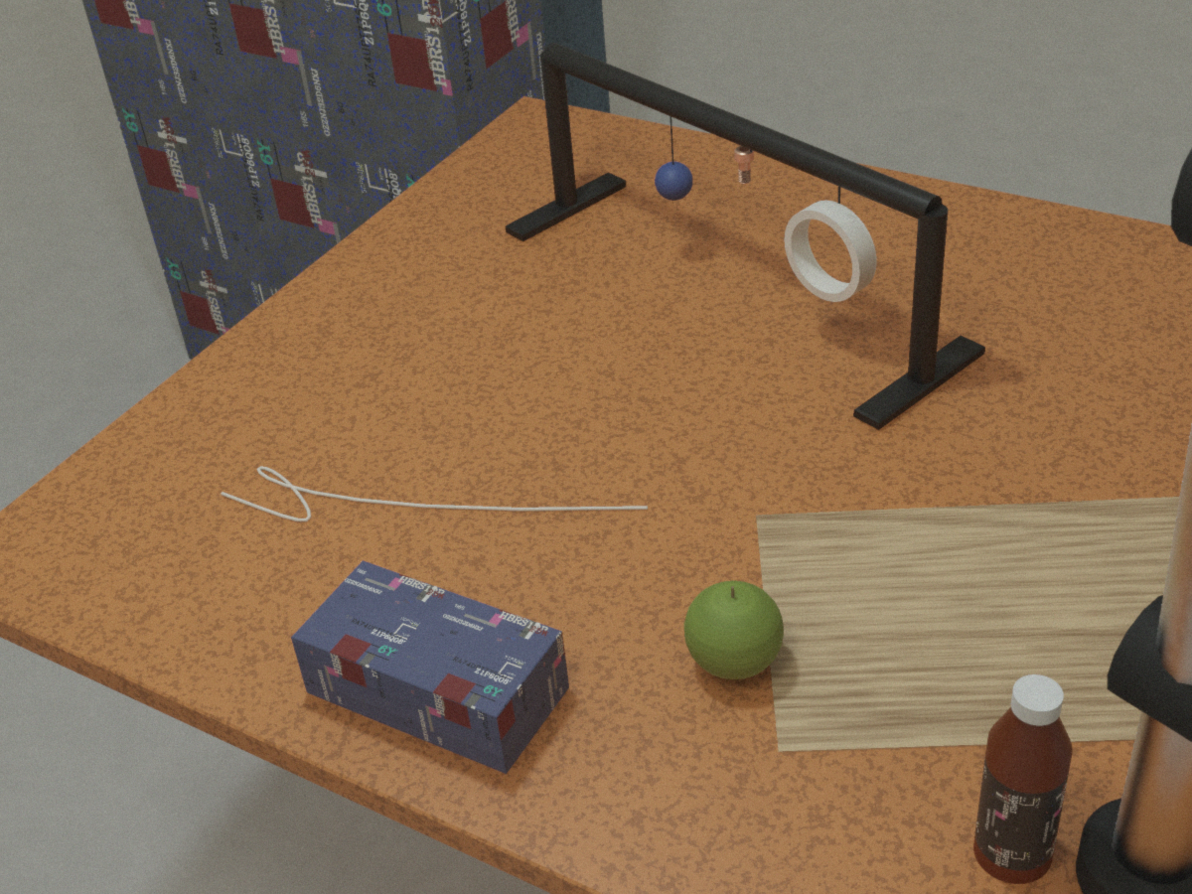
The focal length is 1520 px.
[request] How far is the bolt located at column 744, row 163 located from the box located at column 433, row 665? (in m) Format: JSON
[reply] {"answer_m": 0.62}
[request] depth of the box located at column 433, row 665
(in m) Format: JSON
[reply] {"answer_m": 1.12}
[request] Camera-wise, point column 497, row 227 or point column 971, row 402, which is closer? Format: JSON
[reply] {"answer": "point column 971, row 402"}
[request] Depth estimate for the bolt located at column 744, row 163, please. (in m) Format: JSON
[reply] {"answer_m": 1.47}
